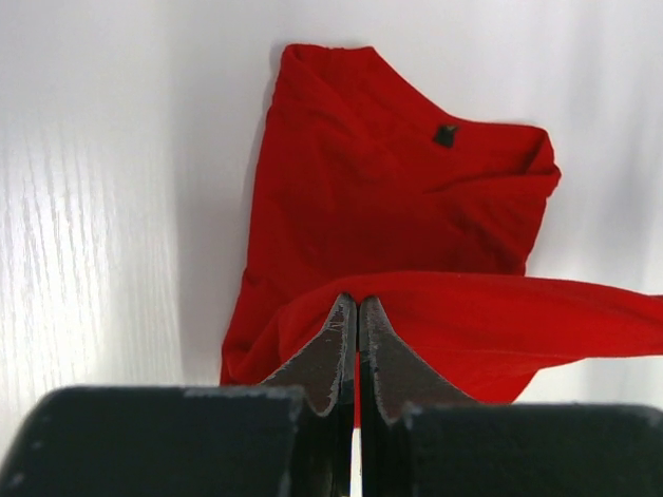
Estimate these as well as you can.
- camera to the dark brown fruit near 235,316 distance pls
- No dark brown fruit in view, so I can't say.
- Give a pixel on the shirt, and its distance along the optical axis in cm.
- 393,184, 30.0 cm
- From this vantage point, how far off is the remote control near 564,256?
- I can't tell, because I don't see any remote control.
